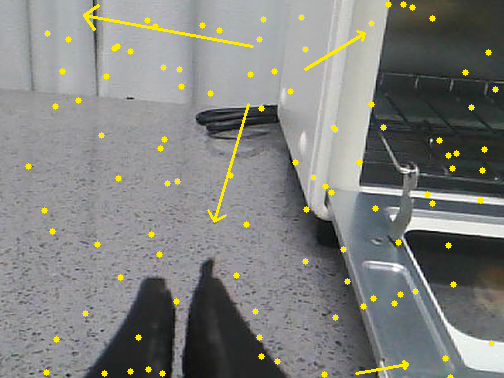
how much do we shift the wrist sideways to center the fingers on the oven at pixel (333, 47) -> Looks like 0.080m to the right.
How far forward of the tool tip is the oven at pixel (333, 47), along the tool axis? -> It's 0.215m.
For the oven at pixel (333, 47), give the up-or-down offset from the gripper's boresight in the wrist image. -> 0.009m up in the wrist view.
